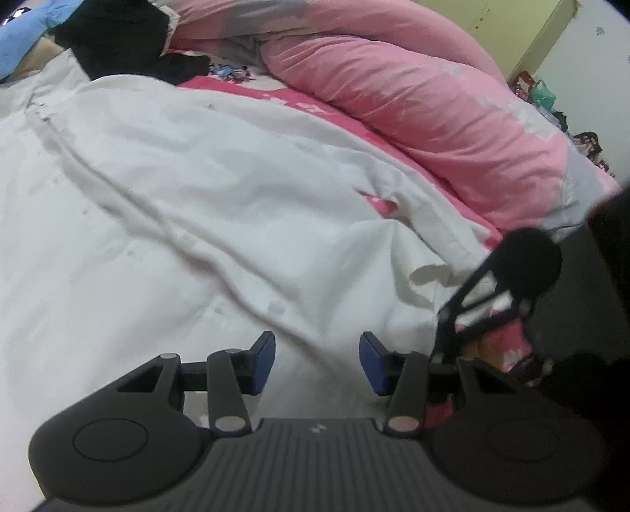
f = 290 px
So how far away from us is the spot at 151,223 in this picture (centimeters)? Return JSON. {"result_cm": 18.3}
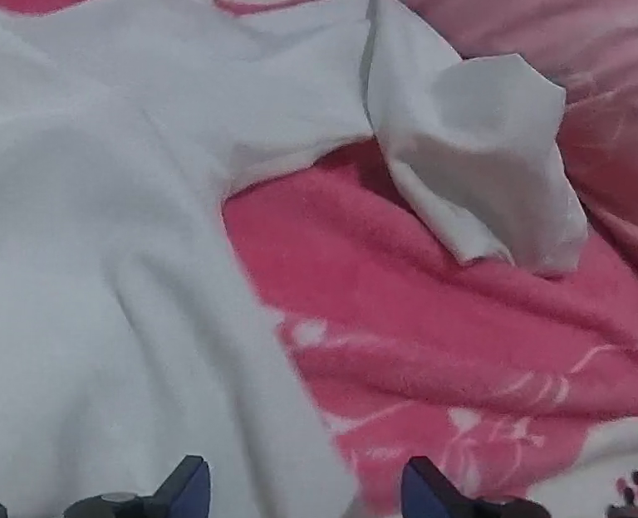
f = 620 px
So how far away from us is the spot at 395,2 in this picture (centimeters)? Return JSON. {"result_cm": 32.7}
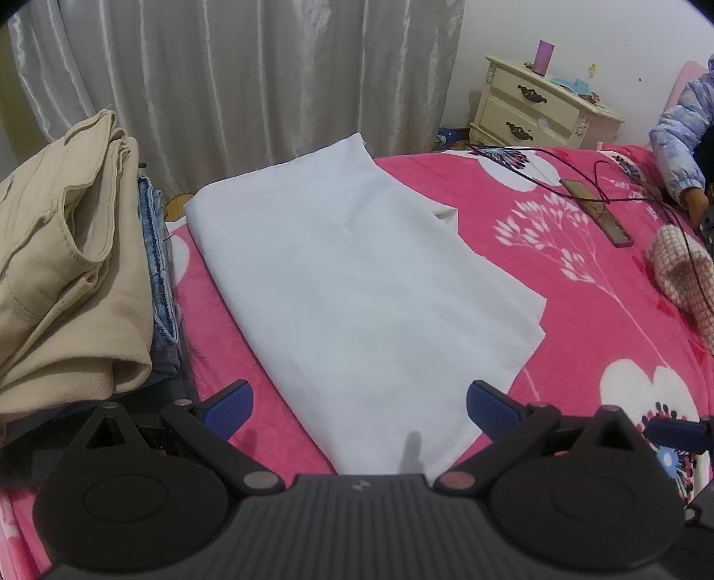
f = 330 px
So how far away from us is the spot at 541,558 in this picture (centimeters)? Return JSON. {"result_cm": 3.6}
